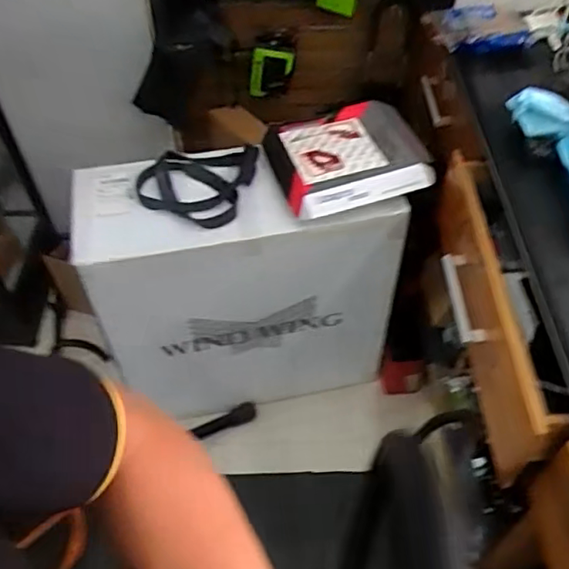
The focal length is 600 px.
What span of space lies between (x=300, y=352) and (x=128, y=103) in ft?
2.628

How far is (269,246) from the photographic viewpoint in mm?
1194

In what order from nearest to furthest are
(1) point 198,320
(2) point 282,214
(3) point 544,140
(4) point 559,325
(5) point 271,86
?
1. (4) point 559,325
2. (3) point 544,140
3. (2) point 282,214
4. (1) point 198,320
5. (5) point 271,86

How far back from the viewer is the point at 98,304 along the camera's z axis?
4.057ft

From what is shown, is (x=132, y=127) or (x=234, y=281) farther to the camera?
(x=132, y=127)

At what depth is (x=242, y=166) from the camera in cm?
125.9

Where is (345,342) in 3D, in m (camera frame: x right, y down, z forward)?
(0.154, 0.149, 1.530)

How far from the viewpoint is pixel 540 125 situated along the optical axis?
95.1 cm

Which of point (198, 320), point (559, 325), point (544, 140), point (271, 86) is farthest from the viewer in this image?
point (271, 86)

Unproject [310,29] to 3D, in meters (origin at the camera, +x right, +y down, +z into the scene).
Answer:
(0.067, -0.664, 1.557)

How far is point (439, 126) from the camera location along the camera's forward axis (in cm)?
130.3

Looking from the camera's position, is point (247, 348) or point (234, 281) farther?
point (247, 348)

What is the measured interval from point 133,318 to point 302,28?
34.11 inches

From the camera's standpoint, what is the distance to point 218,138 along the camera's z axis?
162.1 centimetres

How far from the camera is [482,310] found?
97.7 centimetres

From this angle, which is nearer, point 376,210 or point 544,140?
point 544,140

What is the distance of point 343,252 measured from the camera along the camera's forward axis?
4.175 ft

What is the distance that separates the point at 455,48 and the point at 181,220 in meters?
0.665

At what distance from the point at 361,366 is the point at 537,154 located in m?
0.761

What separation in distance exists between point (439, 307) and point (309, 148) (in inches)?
19.55

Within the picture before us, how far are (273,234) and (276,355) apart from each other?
0.446m

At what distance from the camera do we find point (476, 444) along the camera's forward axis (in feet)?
4.323

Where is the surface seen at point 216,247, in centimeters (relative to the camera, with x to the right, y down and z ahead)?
(-13.3, -7.3, 116.7)
